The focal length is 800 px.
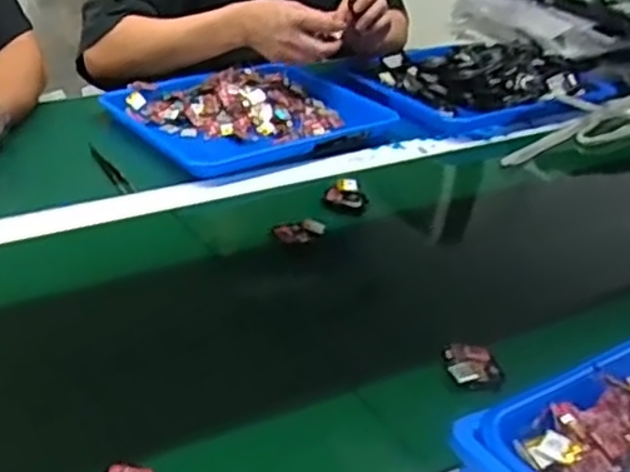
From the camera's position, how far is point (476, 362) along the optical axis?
699 mm

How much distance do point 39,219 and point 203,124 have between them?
0.293 m

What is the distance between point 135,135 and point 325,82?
333mm

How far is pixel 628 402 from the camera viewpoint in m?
0.580

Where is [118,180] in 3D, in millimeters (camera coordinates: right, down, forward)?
(-219, -62, 867)

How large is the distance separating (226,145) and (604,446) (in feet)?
1.871

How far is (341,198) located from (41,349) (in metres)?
0.743

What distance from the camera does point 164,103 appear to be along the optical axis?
3.423 ft

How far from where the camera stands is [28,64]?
38.98 inches

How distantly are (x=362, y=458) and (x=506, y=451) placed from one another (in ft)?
0.413

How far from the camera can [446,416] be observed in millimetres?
645

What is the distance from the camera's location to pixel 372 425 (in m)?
0.637

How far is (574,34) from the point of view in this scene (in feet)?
4.311

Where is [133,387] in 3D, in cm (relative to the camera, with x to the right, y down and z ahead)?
(-33.4, 27.8, 143.4)

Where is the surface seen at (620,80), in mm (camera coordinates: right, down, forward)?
(439, -235, 1367)

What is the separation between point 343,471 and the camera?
622 mm

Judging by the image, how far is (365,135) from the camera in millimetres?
1049
